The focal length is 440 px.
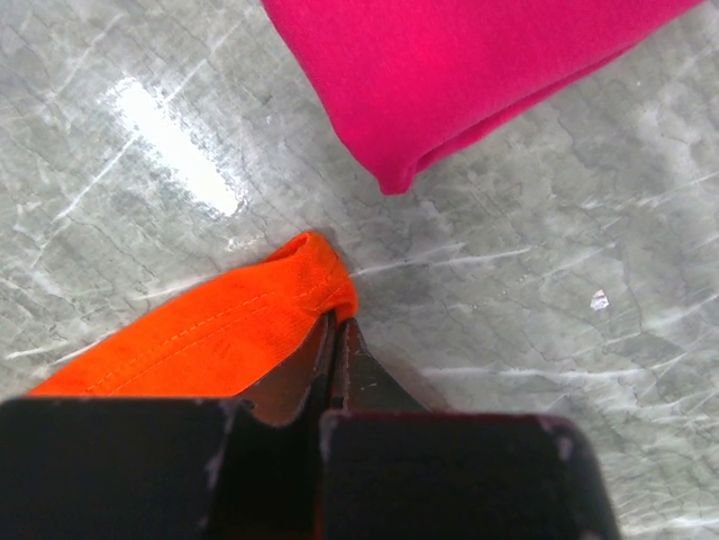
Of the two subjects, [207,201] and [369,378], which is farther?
[207,201]

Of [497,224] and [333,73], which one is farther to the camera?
[497,224]

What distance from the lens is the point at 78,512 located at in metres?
0.029

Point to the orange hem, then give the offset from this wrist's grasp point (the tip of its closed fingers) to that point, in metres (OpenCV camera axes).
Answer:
(226,332), offset (-0.039, 0.003, 0.001)

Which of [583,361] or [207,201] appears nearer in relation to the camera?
[207,201]

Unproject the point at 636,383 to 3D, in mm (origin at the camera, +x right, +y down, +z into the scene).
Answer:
(106, 42, 165)

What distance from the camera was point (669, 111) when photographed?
129mm

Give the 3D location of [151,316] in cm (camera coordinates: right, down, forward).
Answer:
(-7.0, 1.5, 14.9)

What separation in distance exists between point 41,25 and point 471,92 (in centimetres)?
11.6

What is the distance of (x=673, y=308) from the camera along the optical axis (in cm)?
15.4

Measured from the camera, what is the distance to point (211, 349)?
153 millimetres

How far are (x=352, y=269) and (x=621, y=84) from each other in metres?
0.097

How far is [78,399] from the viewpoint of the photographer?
35 millimetres

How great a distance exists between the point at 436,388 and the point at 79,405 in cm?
14.4

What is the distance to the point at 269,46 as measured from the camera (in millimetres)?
121

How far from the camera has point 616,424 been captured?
17.3 cm

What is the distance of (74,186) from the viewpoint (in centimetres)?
13.4

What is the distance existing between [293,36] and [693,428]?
20.3 centimetres
